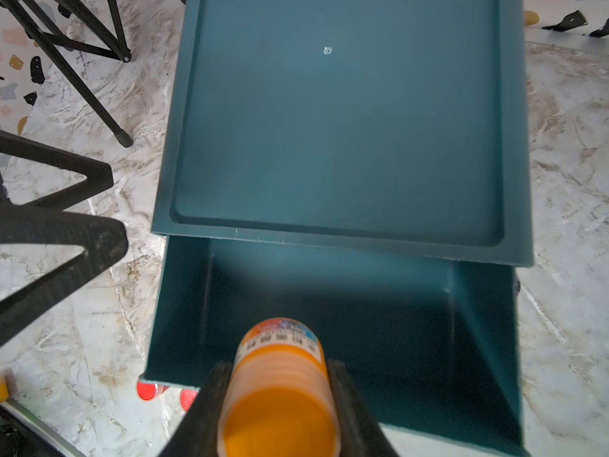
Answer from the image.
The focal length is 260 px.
Estimate the distance from the camera to the orange paint can at pixel (x=279, y=398). Use millimetres.
72 millimetres
Estimate the distance from the camera to the point at (x=371, y=103). Use millimetres.
146 millimetres
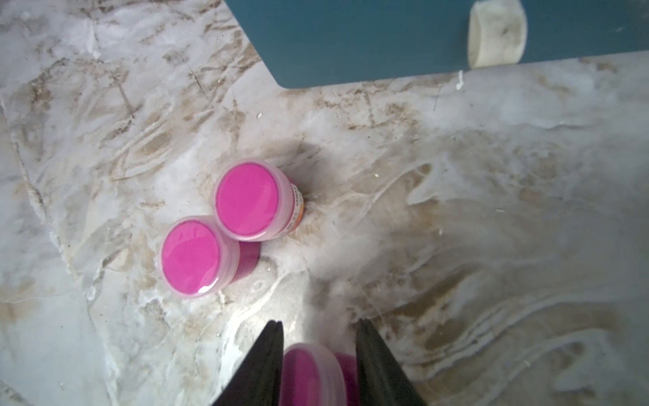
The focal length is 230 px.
Estimate the distance from the camera to the marble tabletop at pixel (x=491, y=210). Use millimetres.
108 millimetres
Estimate the distance from the camera to the point at (x=72, y=330). Use millimetres.
148 millimetres
